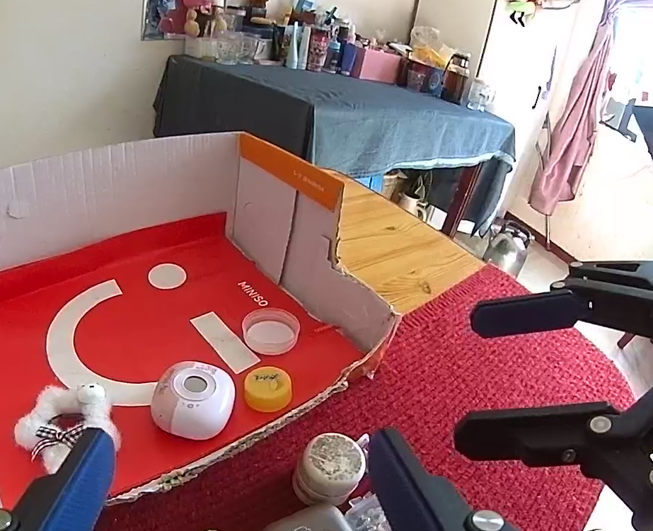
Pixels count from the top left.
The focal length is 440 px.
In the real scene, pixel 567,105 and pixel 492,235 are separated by 42.4 inches, point to point.
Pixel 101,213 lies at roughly 12.3 inches from the camera.
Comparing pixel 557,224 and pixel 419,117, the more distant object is pixel 557,224.
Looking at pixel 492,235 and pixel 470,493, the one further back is pixel 492,235.
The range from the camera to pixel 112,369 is 10.0 inches.
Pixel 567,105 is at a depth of 89.1 inches.
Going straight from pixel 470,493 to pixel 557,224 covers 109.0 inches.
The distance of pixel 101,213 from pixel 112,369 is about 5.3 inches.
